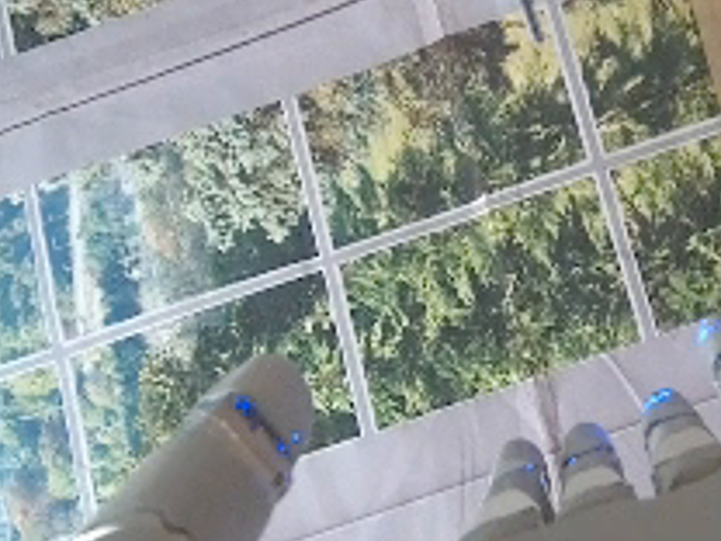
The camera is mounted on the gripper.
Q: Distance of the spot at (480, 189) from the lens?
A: About 54.0 cm
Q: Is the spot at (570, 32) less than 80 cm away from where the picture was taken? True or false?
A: True
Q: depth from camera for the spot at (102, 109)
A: About 64.2 cm
